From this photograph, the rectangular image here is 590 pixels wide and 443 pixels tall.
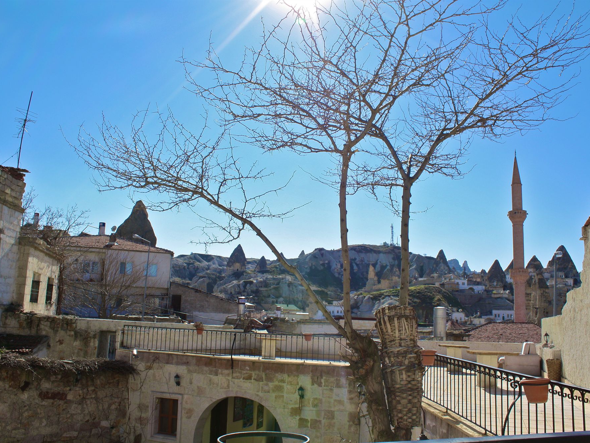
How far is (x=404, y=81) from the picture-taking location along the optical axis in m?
6.33

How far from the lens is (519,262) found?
40861mm

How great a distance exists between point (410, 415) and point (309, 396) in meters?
7.33

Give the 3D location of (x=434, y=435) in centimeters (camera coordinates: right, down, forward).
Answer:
(222, 338, 743)

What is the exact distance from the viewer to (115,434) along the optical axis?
1290 centimetres

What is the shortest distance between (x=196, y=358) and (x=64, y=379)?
10.8ft

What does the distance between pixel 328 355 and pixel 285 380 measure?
3.35 meters

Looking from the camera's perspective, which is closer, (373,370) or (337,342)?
(373,370)

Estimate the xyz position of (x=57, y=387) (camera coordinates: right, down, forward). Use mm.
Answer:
(-5934, 4158, 11750)

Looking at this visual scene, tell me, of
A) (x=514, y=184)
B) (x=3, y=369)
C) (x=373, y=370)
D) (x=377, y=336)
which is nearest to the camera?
(x=373, y=370)

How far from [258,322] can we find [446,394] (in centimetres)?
1294

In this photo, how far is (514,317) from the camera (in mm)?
41175

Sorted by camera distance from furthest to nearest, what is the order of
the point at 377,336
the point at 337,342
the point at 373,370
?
the point at 377,336 → the point at 337,342 → the point at 373,370

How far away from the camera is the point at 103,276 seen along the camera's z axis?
1210 inches

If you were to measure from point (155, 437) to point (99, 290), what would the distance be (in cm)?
1895

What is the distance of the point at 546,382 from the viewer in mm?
5177

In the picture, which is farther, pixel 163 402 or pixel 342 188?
pixel 163 402

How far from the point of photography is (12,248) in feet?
49.6

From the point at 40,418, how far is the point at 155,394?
9.53ft

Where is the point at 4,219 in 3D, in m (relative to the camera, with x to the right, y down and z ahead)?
(-9.01, -0.06, 14.58)

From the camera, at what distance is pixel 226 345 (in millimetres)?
16103

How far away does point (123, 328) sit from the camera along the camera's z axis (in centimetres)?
1426

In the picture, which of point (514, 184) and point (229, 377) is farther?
point (514, 184)
